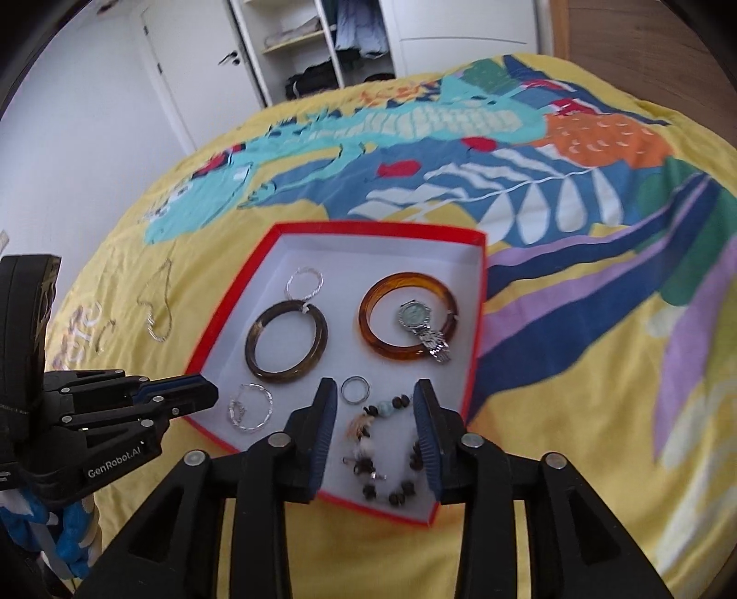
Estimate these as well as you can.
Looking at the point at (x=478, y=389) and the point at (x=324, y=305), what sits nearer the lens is the point at (x=478, y=389).
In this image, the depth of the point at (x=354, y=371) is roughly 20.2 centimetres.
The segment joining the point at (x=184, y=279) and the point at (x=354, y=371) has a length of 28.3 centimetres.
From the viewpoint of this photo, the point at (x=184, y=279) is 31.8 centimetres away.
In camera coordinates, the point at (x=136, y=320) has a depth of 30.2 centimetres.
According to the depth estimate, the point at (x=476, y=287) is 20.7 centimetres from the camera.
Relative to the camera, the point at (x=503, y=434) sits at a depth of 14.7 centimetres.
